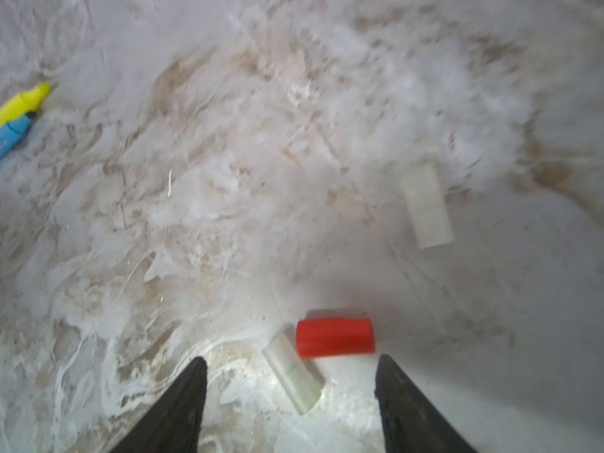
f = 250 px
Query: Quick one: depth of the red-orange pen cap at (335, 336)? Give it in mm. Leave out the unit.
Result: 127
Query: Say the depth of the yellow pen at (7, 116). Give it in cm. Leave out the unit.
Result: 23
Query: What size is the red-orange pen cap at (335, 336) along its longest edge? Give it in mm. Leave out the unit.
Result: 39
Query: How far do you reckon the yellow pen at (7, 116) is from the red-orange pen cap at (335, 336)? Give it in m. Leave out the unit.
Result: 0.34
